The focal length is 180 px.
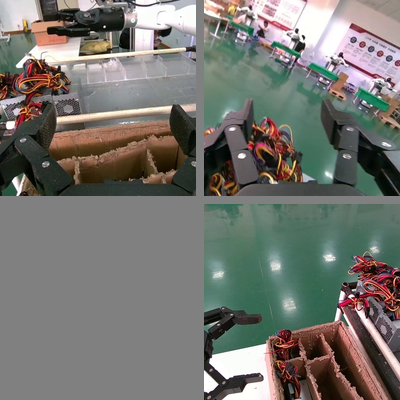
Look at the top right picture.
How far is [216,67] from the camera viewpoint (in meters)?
2.815

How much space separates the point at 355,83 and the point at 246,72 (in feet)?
13.285

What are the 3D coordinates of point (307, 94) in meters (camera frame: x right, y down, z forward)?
(0.096, -0.083, 3.949)

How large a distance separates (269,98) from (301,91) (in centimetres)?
119.2

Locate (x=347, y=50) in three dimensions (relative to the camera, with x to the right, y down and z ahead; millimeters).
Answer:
(1434, -1531, 6063)

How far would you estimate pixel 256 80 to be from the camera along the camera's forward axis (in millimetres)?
3239

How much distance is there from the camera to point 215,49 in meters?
3.562

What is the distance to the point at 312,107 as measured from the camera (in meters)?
3.411

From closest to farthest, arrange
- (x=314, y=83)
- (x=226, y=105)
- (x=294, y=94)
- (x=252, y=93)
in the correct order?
(x=226, y=105) → (x=252, y=93) → (x=294, y=94) → (x=314, y=83)

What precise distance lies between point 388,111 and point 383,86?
2.513 ft

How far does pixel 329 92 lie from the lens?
4988 millimetres

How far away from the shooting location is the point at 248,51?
4.614 meters

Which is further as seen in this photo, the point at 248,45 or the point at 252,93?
the point at 248,45

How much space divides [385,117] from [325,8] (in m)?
3.727

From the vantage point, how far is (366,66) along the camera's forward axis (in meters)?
6.101

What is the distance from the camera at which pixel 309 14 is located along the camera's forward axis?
231.07 inches

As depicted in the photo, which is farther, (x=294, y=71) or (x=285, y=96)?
(x=294, y=71)

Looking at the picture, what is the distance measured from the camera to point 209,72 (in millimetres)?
2527

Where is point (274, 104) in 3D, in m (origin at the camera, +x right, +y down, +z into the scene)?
(-0.427, 0.105, 2.740)

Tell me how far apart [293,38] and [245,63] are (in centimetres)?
227.4

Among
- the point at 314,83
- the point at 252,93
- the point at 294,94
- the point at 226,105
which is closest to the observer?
the point at 226,105

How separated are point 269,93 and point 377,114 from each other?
3.512 m

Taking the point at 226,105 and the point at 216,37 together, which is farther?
the point at 216,37
